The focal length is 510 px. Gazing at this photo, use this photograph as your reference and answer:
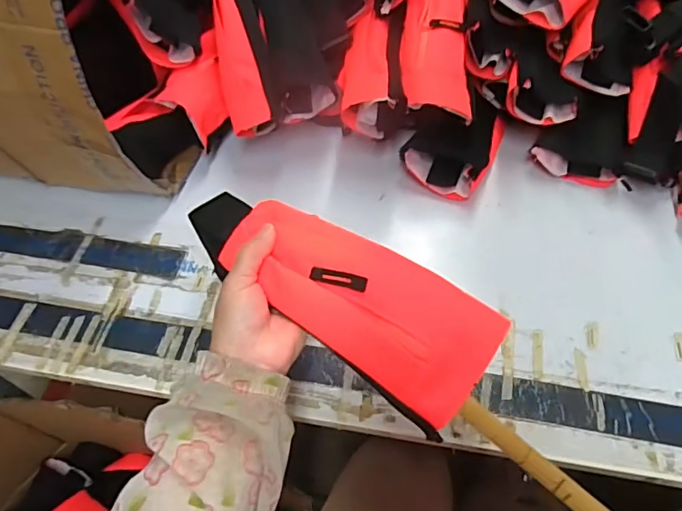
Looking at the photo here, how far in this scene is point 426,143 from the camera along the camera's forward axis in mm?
640

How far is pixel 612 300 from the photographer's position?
0.54 m

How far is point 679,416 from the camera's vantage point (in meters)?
0.47

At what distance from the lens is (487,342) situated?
0.39 meters

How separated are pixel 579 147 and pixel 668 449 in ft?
1.12

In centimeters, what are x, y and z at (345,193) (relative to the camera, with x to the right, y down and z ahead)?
(0.5, -7.9, 65.1)

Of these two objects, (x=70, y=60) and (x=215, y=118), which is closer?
(x=70, y=60)

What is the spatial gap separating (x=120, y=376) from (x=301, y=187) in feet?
1.00

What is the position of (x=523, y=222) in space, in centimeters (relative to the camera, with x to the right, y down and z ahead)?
(21.5, -3.9, 60.6)

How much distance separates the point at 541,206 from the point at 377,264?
0.993ft

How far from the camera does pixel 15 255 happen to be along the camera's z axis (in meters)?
0.61

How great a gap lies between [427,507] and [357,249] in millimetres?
299

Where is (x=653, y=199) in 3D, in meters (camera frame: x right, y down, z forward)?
(0.376, -0.068, 0.615)

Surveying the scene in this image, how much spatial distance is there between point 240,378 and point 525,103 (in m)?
0.46

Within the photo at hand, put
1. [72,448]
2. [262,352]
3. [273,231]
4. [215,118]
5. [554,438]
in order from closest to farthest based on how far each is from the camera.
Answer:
[262,352], [273,231], [554,438], [215,118], [72,448]

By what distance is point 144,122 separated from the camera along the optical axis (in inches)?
23.45

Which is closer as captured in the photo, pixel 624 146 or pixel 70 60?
pixel 70 60

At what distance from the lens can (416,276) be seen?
0.41m

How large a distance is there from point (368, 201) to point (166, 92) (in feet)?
0.91

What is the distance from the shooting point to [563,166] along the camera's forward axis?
2.051ft

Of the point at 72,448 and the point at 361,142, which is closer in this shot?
the point at 361,142

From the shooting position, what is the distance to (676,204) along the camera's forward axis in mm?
597

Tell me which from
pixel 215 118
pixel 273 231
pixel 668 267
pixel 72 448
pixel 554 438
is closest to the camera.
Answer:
pixel 273 231
